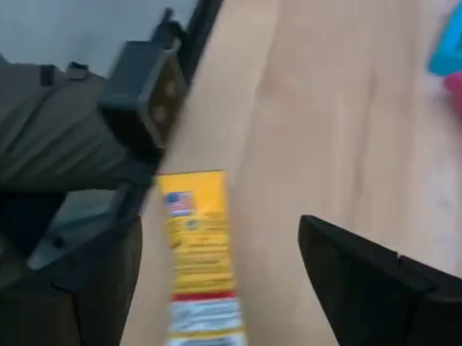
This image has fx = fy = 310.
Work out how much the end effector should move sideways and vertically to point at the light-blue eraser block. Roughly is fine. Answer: right by 15 cm, then up by 6 cm
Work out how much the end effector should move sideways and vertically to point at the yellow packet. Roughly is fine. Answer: left by 0 cm, then down by 6 cm
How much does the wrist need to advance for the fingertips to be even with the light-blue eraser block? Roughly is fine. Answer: 10 cm
